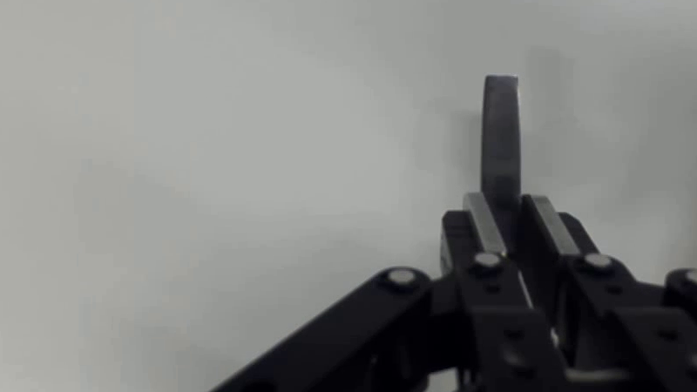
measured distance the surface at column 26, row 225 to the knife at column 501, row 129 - 163 millimeters
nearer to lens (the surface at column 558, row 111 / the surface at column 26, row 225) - The surface at column 558, row 111
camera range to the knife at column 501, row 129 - 173 millimeters
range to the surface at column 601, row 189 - 181 millimeters
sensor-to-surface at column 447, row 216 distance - 156 millimeters
